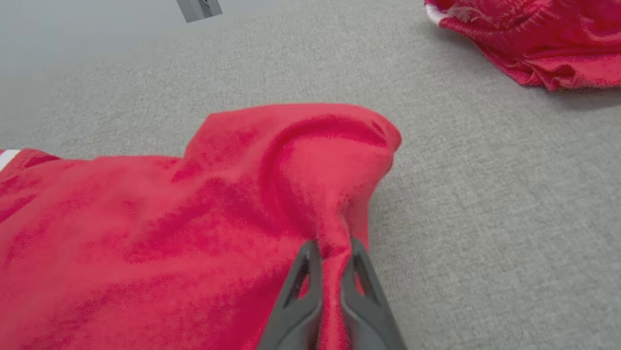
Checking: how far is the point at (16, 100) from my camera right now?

13.0 inches

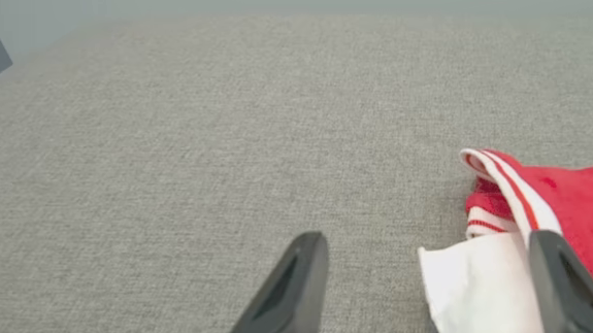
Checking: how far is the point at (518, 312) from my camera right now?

4.9 inches

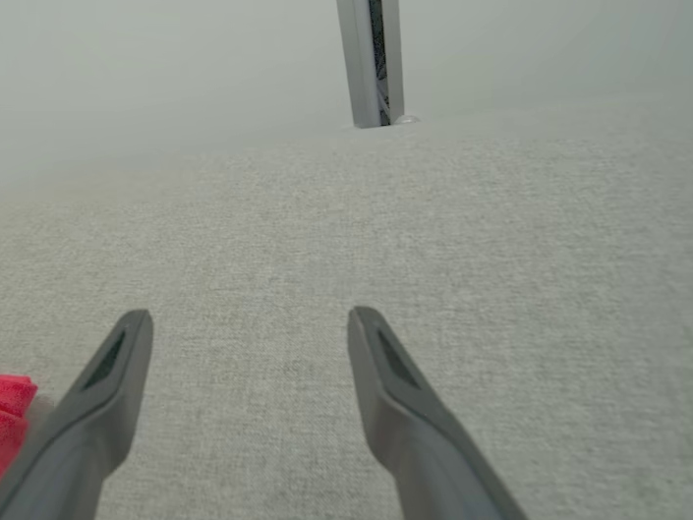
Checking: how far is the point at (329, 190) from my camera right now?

11.5 inches

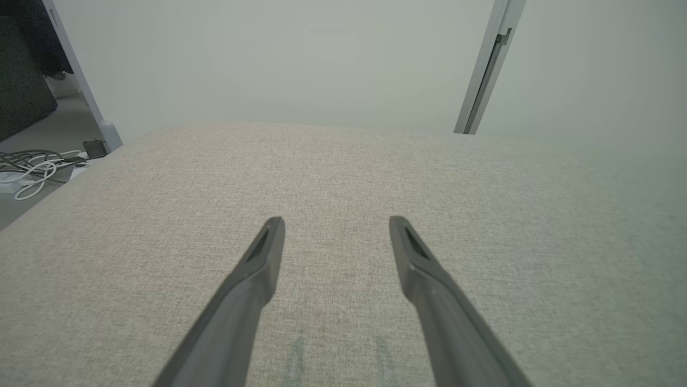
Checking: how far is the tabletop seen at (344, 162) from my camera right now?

12.4 inches

